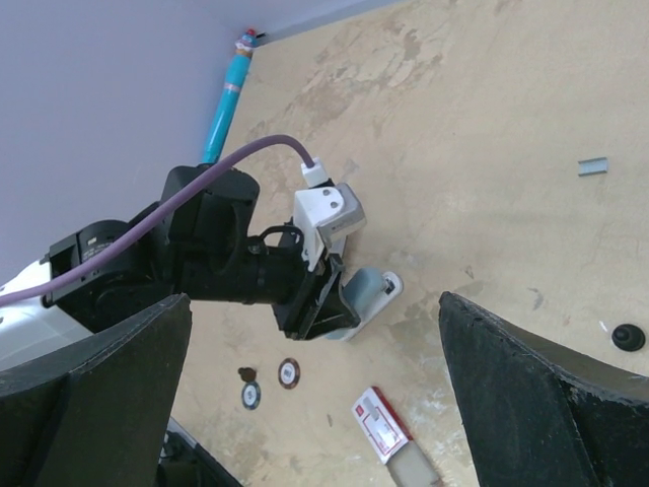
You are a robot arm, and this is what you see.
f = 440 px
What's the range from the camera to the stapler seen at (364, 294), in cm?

46.5cm.

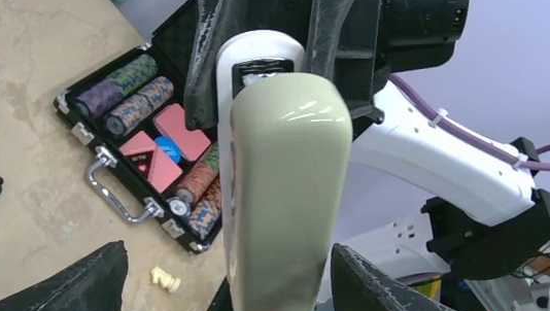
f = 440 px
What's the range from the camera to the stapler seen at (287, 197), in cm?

10.8cm.

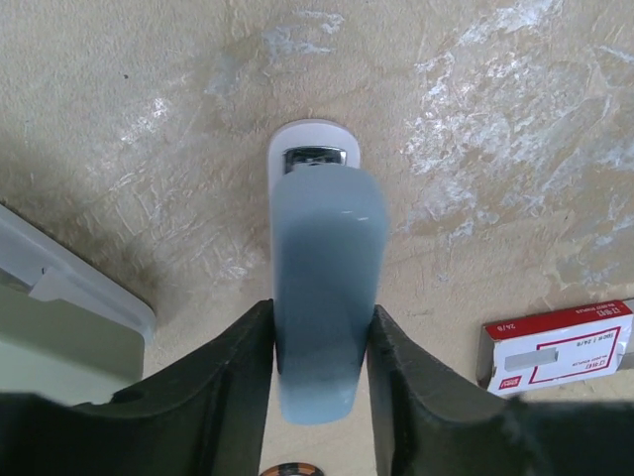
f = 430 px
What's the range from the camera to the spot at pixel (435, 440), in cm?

4.7cm.

